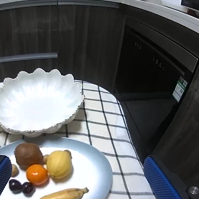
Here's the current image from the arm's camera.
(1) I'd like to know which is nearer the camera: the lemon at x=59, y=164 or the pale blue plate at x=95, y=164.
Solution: lemon
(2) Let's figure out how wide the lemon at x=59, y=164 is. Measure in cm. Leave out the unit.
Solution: 5.2
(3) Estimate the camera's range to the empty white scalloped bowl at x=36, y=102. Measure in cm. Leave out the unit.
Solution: 52.0
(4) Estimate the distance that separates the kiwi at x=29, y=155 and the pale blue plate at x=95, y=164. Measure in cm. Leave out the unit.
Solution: 15.2
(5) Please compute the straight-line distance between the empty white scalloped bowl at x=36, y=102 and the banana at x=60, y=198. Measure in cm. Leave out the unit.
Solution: 33.3
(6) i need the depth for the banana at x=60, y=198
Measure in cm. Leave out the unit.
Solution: 27.2
